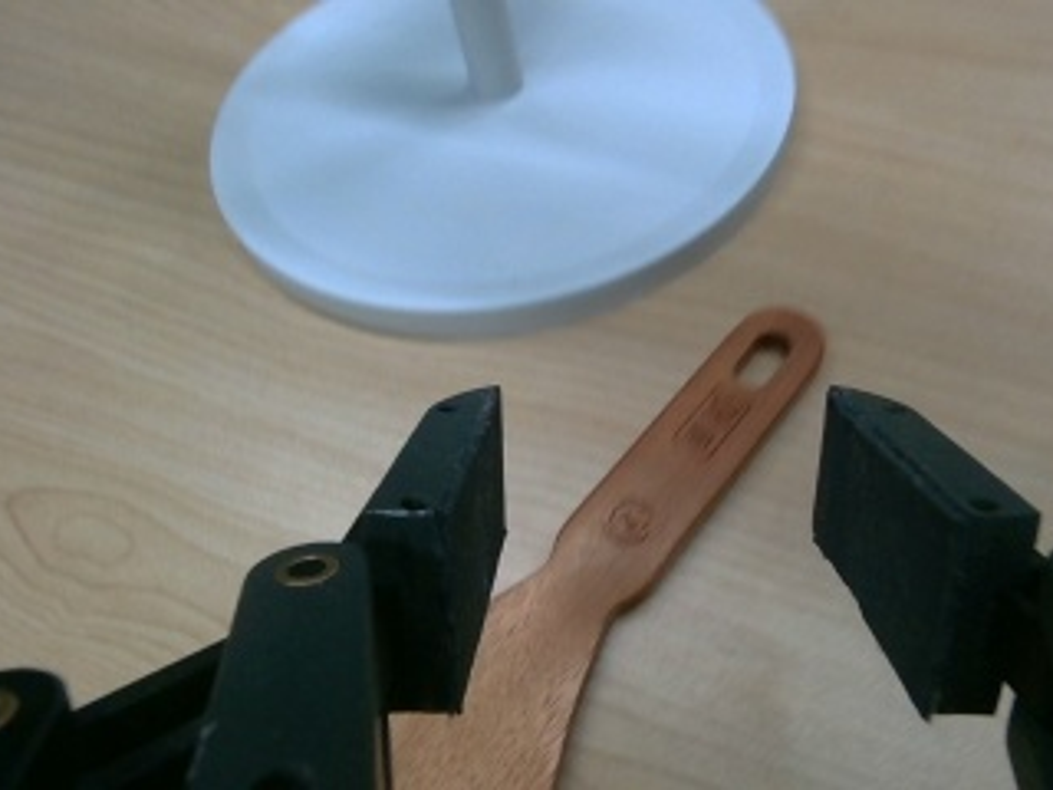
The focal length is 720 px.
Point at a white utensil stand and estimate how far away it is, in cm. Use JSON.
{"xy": [488, 156], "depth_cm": 23.7}
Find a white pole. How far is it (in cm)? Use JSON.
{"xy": [488, 47], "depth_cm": 23.9}
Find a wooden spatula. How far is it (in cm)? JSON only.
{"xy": [482, 748], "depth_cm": 14.4}
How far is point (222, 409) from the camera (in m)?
0.204
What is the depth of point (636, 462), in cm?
17.4
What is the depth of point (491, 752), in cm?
14.4
